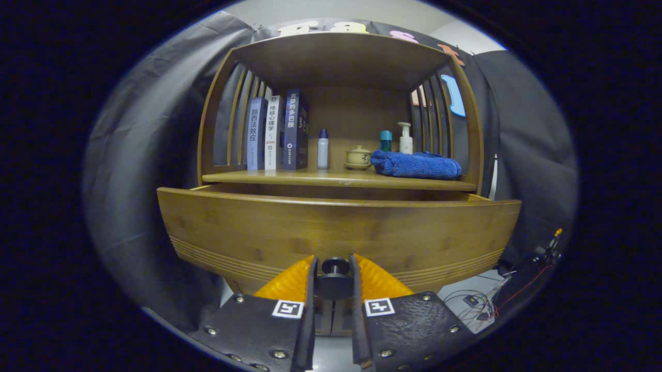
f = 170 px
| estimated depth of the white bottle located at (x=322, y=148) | 0.510 m |
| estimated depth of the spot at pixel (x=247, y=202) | 0.158 m |
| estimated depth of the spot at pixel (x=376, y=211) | 0.151 m |
